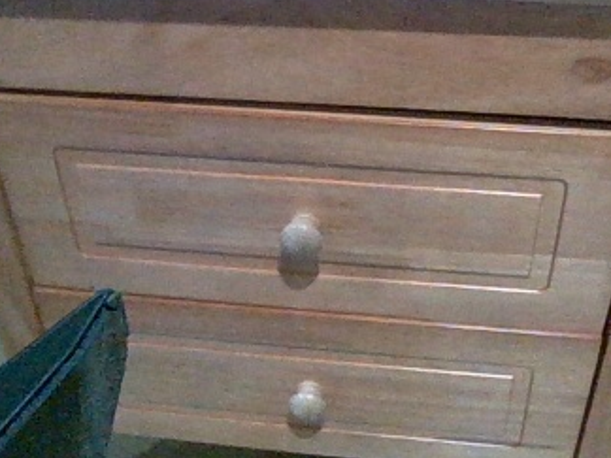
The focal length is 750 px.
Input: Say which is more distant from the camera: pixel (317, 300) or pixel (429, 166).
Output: Pixel (317, 300)
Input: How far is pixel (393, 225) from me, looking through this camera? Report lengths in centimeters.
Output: 43.8 cm
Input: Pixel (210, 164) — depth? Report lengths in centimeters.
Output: 43.8 cm
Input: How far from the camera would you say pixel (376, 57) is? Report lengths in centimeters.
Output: 37.3 cm
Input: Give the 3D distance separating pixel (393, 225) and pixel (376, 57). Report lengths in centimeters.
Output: 10.8 cm
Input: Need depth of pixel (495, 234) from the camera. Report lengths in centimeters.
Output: 42.8 cm
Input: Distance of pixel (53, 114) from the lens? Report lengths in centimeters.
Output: 44.0 cm
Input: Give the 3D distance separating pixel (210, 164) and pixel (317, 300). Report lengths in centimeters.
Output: 11.5 cm
